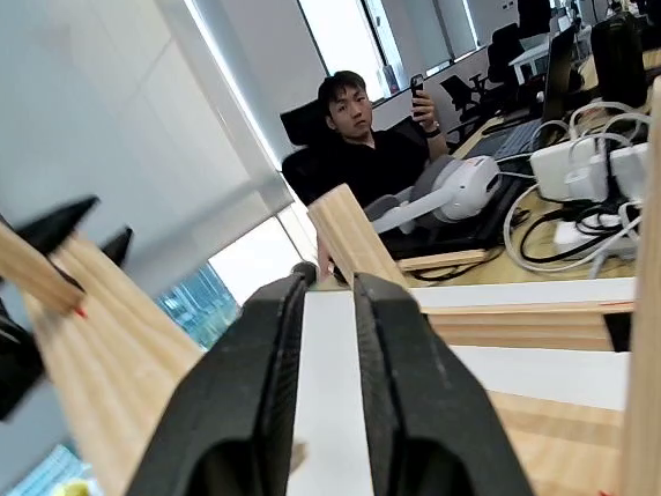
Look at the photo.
**Question:** So how far away from us is the surface at (603, 217) in this picture? Reply in plain English.
**Answer:** The depth of the surface at (603, 217) is 16.9 in.

**Question:** If you measured straight from the surface at (24, 256) to the surface at (221, 345) with a ruler, what would you get? Reply in plain English.
**Answer:** The distance of the surface at (24, 256) from the surface at (221, 345) is about 5.3 in.

**Question:** Work out how far the surface at (616, 246) is from the camera's viewpoint. Reply in plain English.
**Answer:** The estimated depth of the surface at (616, 246) from the camera is 15.9 in.

**Question:** The surface at (221, 345) vs the surface at (24, 256), which is nearer the lens? Reply in plain English.
**Answer:** Looking at the surface at (221, 345) and the surface at (24, 256), what sits nearer the lens is the surface at (221, 345).

**Question:** Depth-wise, the surface at (551, 267) or the surface at (283, 334): which comes first? Reply in plain English.
**Answer:** Of the surface at (551, 267) and the surface at (283, 334), the camera is closer to the surface at (283, 334).

**Question:** How far away does the surface at (513, 217) sit from the point where this was shot? Reply in plain English.
**Answer:** The image puts the surface at (513, 217) at a depth of 23.7 in.

